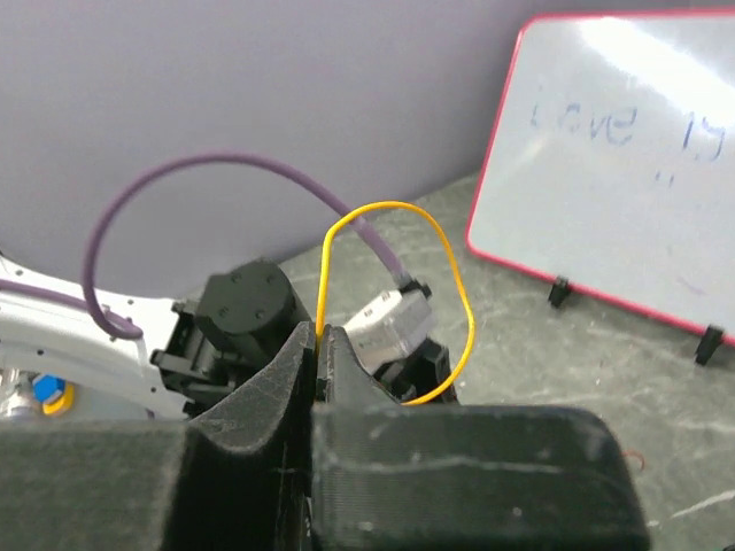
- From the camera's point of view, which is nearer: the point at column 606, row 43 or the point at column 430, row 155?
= point at column 606, row 43
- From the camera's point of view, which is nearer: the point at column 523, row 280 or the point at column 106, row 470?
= point at column 106, row 470
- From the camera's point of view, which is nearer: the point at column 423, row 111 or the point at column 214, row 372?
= point at column 214, row 372
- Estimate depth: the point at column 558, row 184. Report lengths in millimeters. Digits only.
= 590
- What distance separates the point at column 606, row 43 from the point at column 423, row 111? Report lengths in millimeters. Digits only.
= 235
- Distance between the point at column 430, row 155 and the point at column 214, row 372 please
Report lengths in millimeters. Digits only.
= 501
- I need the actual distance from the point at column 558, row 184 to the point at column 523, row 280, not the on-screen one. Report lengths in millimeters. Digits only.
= 126
